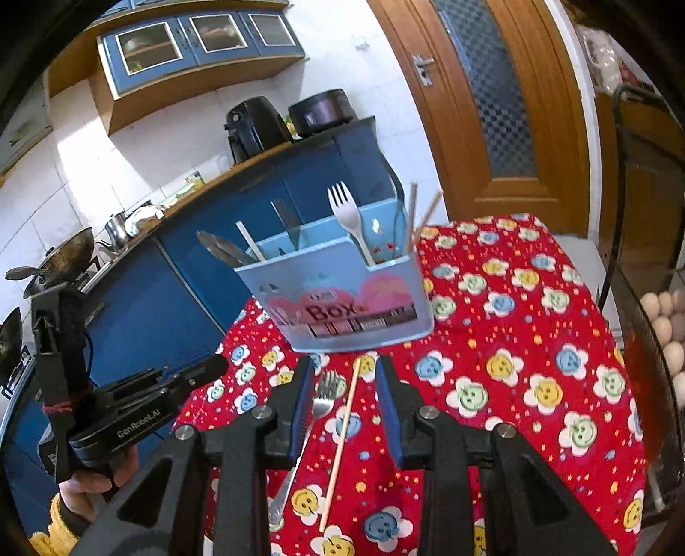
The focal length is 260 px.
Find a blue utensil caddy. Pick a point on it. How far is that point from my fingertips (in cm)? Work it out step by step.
Where the fingertips would meet: at (345, 369), depth ~ 12.9 cm
Blue utensil caddy: at (329, 303), depth ~ 26.9 cm
Forward = object depth - fingertip depth = 26.9 - 12.9 = 14.0 cm
Right of the fingertips ~ -1.5 cm
Down from the fingertips ~ -3.0 cm
Straight-line distance = sqrt(forward**2 + right**2 + down**2) = sqrt(14.0**2 + (-1.5)**2 + (-3.0)**2) = 14.4 cm
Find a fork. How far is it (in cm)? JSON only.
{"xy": [324, 396], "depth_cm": 27.6}
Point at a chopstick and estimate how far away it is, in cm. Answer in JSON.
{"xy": [353, 387], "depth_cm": 26.9}
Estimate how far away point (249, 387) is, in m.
0.329
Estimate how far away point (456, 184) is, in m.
1.245
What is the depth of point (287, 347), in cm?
36.8
